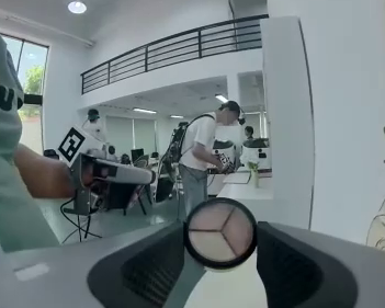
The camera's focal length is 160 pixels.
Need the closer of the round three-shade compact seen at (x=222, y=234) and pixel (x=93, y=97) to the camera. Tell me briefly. The round three-shade compact seen at (x=222, y=234), I think.
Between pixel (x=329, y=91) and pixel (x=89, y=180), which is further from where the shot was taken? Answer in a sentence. It would be pixel (x=329, y=91).
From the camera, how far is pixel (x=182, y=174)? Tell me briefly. Maybe 5.0ft.
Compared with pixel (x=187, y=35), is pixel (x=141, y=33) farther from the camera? Yes.
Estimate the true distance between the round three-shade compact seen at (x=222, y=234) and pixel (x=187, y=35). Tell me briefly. About 13.7ft.
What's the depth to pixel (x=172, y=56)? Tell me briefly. Somewhere near 11.4ft.
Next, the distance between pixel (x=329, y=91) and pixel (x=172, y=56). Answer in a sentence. It comes to 12.3ft.
